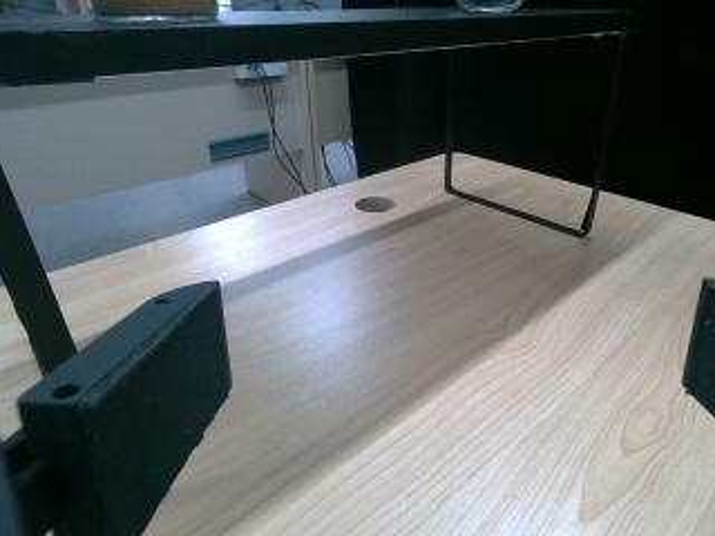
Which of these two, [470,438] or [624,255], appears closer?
[470,438]

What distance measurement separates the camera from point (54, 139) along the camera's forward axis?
1522 mm

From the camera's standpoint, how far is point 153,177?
5.756 ft

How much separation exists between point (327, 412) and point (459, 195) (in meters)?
0.510

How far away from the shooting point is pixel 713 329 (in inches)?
3.38

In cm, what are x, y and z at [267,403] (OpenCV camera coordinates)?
(-7.2, 10.9, 40.1)

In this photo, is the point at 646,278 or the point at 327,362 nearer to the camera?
the point at 327,362

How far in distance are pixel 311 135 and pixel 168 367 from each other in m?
2.040

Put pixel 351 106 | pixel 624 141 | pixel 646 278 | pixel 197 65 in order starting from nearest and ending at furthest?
pixel 197 65
pixel 646 278
pixel 624 141
pixel 351 106

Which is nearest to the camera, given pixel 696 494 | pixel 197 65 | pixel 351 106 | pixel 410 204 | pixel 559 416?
pixel 197 65

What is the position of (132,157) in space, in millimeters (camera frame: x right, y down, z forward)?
(-742, -368, 1685)

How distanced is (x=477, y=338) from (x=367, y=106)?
1459 mm

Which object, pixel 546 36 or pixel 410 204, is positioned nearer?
pixel 546 36

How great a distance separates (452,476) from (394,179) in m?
0.639

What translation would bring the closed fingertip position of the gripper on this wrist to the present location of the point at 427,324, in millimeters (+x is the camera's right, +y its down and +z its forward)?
(51, 50, 373)

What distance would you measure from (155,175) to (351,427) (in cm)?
161.3

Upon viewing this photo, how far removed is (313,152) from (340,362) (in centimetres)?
173.4

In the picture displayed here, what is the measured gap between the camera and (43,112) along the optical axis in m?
1.474

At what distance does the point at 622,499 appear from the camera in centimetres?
29.7

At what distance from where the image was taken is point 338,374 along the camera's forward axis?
42.9 cm

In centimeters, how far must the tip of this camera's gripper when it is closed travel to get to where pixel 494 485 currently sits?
25.6

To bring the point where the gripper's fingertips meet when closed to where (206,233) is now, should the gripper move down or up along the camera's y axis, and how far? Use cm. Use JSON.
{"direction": "up", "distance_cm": 5.6}

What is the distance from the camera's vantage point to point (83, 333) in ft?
1.642

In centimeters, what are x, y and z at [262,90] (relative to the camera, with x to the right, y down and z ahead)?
(-35.1, -66.6, 185.8)

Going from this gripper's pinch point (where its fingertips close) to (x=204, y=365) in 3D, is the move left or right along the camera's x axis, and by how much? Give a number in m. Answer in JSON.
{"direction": "left", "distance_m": 0.046}

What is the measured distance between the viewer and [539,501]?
0.302 m

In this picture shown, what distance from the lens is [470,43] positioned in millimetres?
345
